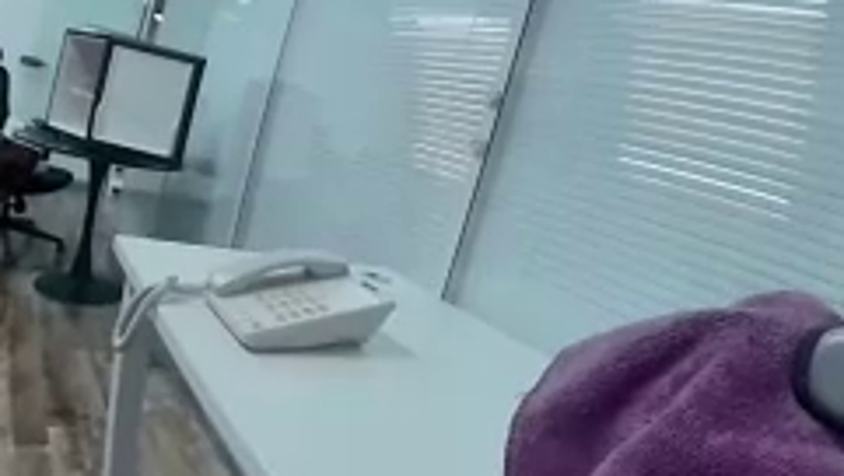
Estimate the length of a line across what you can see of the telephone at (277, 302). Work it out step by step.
True span: about 21.3 cm
Edges: (212, 308), (379, 294)
Span in pixels = sqrt((379 - 212)^2 + (308 - 294)^2) = 168 px
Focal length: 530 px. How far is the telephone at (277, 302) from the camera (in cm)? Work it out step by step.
Depth = focal length * true span / span in pixels = 530 * 21.3 / 168 = 67.2 cm
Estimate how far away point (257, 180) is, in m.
1.871
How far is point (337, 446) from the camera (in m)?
0.453
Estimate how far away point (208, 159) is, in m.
2.280
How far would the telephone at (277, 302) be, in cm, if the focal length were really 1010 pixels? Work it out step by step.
Depth = focal length * true span / span in pixels = 1010 * 21.3 / 168 = 128.1 cm
